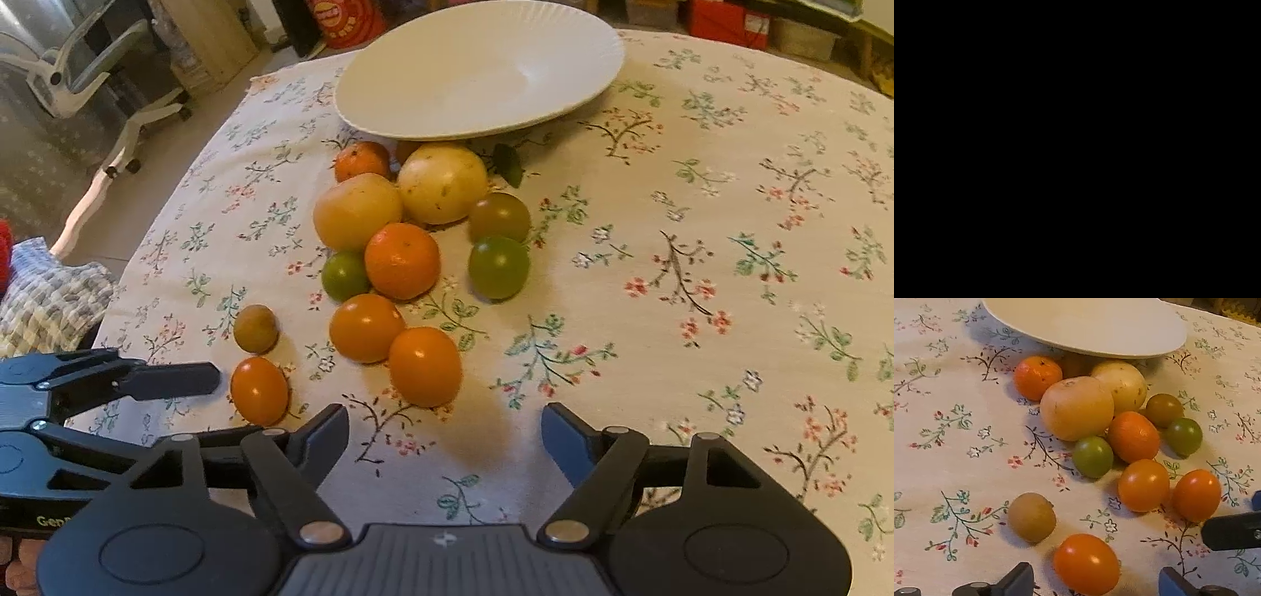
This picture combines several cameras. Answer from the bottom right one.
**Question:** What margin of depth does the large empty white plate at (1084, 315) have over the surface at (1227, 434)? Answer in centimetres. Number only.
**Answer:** 8.6

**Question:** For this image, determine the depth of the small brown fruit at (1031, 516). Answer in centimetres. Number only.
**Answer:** 16.7

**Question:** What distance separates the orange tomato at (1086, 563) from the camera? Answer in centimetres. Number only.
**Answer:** 15.2

